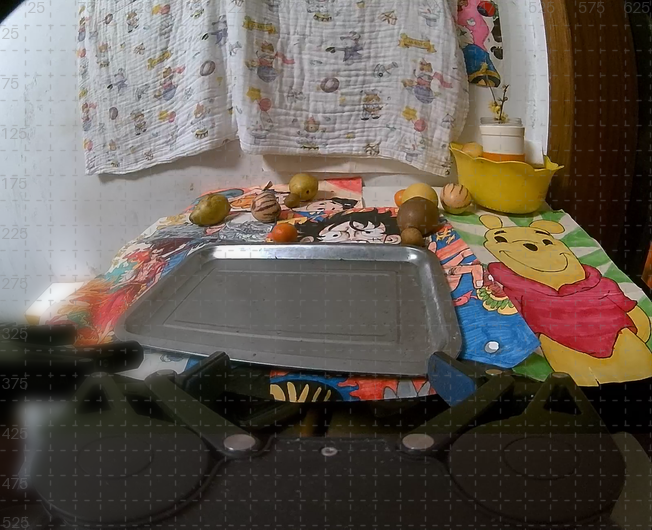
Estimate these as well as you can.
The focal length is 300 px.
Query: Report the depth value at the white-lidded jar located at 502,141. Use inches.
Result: 16.1 in
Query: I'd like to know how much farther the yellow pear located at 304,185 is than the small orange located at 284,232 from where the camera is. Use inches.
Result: 5.8 in
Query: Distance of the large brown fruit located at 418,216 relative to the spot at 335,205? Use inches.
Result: 7.9 in
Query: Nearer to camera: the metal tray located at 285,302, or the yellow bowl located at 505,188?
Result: the metal tray
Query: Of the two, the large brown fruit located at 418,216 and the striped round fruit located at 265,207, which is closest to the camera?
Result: the large brown fruit
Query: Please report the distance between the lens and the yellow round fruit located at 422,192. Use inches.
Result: 16.9 in
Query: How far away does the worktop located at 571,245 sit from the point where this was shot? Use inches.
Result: 13.8 in
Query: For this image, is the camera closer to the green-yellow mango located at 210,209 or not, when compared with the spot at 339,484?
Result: no
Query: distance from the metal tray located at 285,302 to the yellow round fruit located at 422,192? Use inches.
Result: 10.7 in
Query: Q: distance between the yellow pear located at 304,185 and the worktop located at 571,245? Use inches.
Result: 18.5 in
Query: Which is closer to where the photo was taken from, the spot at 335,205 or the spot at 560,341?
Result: the spot at 560,341
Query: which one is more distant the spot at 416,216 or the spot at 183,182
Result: the spot at 183,182
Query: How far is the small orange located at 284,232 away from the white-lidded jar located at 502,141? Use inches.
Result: 15.2 in
